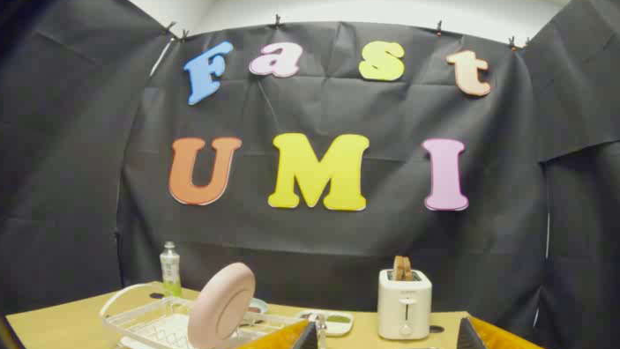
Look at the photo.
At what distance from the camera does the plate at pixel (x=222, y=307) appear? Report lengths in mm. 404 millimeters
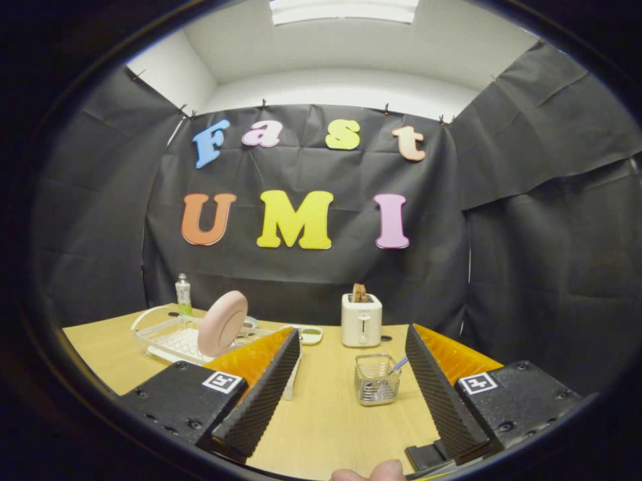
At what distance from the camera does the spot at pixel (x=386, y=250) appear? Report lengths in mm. 998 millimeters
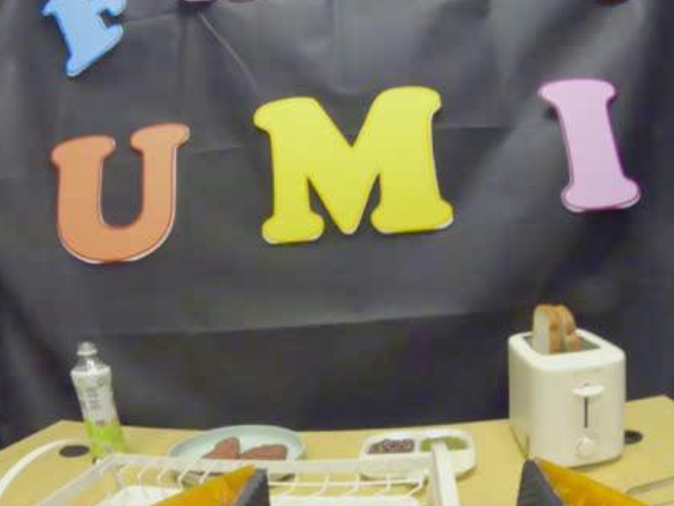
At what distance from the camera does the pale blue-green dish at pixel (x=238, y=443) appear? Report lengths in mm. 741 millimeters
